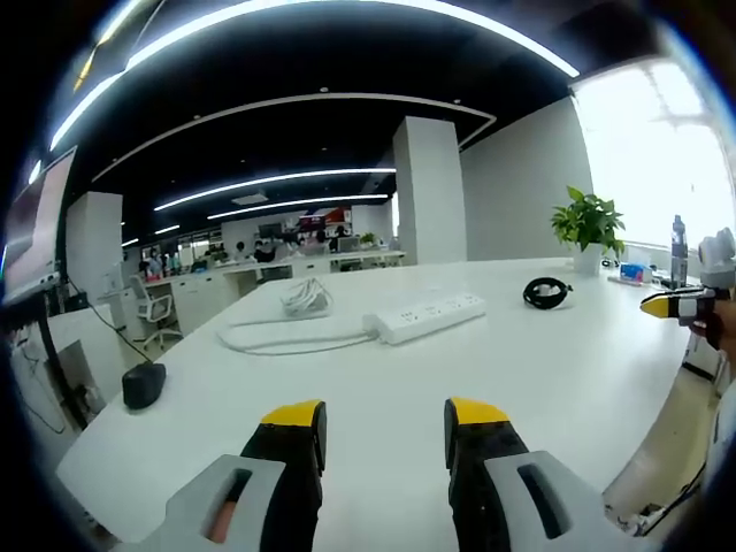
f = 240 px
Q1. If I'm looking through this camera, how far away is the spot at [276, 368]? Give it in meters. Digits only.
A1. 0.233

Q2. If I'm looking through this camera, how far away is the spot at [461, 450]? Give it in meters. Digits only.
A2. 0.064

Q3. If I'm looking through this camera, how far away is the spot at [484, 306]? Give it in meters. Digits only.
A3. 0.360

